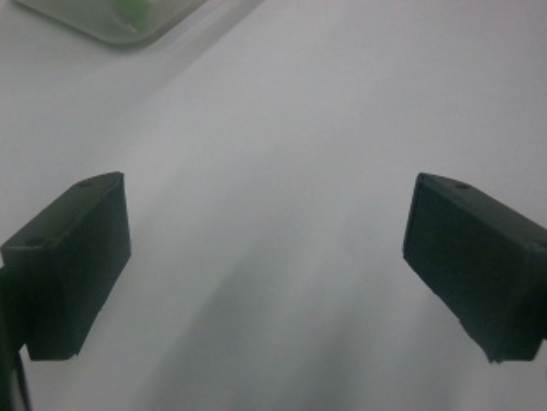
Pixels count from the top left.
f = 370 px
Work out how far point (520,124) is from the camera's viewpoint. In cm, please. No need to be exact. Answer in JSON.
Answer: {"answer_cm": 17}
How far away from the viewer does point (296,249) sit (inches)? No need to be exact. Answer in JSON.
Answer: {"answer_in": 5}
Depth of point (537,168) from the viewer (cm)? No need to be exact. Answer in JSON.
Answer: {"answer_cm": 16}
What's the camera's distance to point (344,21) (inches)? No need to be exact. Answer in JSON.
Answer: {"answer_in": 9}
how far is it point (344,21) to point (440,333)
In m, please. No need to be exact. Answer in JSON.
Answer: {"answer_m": 0.17}
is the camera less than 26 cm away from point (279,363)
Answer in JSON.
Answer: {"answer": true}
